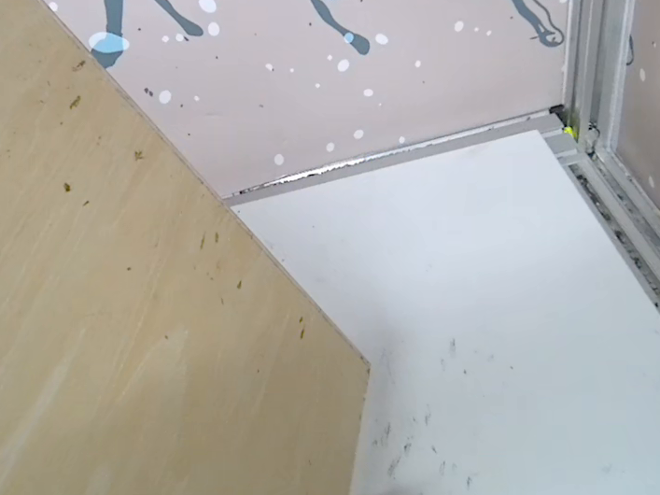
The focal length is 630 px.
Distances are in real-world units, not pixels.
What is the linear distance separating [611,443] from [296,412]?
194mm

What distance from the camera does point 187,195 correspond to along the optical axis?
0.282m

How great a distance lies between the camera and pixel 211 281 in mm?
282

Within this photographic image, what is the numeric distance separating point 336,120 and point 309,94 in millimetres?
37

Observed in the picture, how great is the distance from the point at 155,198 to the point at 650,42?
0.412 metres

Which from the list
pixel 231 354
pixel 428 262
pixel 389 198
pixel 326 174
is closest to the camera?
pixel 231 354

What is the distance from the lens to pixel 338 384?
13.58 inches

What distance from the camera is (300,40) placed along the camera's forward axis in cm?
52.6

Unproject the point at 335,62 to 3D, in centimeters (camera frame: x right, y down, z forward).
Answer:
(0.5, -15.4, 54.4)

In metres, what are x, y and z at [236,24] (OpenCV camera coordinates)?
(-0.077, -0.174, 0.510)

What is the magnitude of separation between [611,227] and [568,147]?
0.320 feet

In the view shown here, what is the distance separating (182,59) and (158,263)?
0.312 metres

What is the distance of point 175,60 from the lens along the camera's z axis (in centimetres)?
52.3

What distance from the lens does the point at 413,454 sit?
1.282 ft

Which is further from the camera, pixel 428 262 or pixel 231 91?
pixel 231 91

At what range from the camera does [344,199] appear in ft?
1.797

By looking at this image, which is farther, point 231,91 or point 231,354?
point 231,91

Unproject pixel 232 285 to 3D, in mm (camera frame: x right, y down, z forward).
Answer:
(-45, 15, 293)

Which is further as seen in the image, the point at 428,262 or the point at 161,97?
the point at 161,97

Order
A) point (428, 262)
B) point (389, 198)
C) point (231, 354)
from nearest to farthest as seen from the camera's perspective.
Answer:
point (231, 354) < point (428, 262) < point (389, 198)

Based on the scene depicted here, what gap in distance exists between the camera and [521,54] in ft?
1.846

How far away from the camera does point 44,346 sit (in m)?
0.208

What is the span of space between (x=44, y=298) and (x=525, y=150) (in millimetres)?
440
